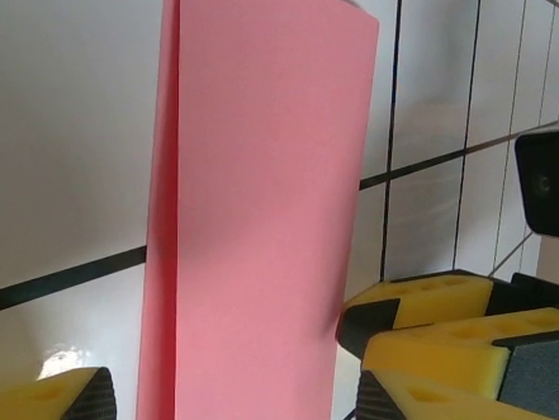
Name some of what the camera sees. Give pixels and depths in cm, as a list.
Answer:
- long salmon-pink rectangle (255,217): 14.1 cm

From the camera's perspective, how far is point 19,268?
0.283 feet

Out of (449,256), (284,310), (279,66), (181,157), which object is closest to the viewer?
(181,157)

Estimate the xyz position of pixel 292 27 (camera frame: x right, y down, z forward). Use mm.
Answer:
(3, -51, 142)

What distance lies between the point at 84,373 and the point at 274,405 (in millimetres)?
95

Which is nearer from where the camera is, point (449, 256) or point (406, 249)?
point (406, 249)

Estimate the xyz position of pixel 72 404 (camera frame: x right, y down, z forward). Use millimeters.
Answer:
(-31, 29, 73)

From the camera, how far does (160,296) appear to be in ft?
0.380

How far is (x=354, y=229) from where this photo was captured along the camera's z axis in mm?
192

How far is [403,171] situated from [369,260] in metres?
0.044

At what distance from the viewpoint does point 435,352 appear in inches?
5.92

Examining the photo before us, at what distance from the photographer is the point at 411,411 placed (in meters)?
0.075

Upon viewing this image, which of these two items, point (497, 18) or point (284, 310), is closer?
point (284, 310)

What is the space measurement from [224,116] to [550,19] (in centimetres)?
39.6

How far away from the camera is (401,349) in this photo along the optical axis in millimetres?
156

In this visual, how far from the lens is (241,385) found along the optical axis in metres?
0.148

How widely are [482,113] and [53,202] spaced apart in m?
0.274

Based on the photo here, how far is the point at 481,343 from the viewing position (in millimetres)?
148
